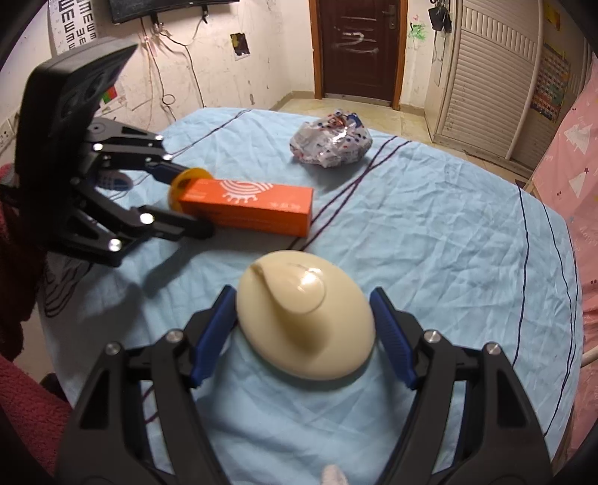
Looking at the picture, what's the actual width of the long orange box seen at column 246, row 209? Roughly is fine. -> Best guess: 0.03 m.
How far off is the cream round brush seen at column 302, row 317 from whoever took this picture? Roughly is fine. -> I'd estimate 0.09 m.
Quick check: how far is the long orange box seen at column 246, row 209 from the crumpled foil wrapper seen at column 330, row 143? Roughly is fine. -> Best guess: 0.09 m.
